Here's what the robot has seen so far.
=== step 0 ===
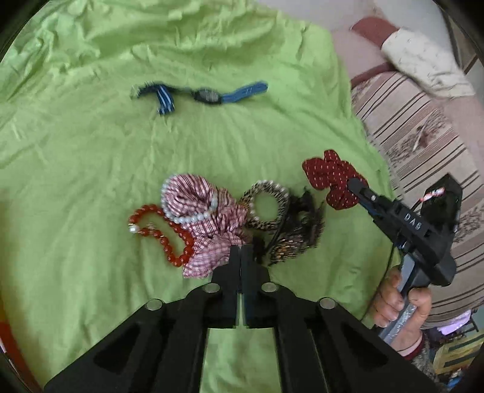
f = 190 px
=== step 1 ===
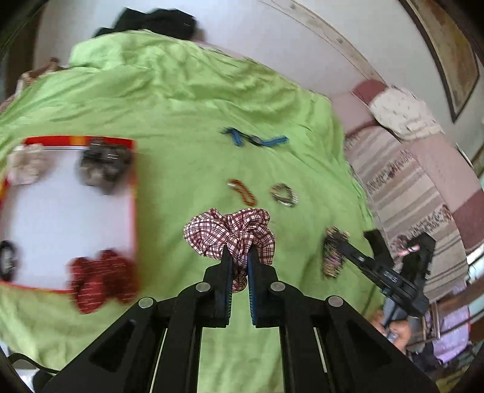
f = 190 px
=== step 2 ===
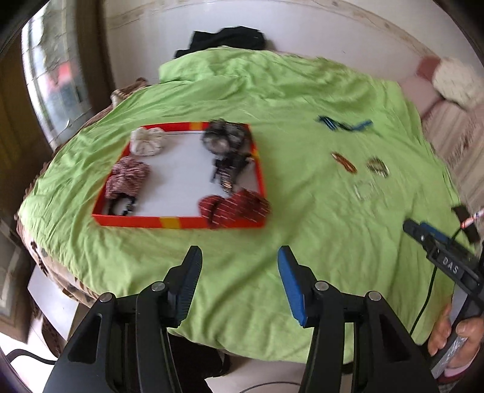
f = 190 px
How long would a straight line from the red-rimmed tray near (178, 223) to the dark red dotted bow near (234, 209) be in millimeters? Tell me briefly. approx 83 millimeters
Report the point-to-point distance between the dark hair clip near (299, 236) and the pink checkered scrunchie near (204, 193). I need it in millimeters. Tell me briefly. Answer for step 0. Estimated: 99 millimeters.
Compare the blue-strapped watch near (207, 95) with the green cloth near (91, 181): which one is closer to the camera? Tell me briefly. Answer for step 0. The green cloth, by the look of it.
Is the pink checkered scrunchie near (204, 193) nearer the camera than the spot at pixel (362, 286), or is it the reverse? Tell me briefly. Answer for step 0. Should be the pink checkered scrunchie near (204, 193).
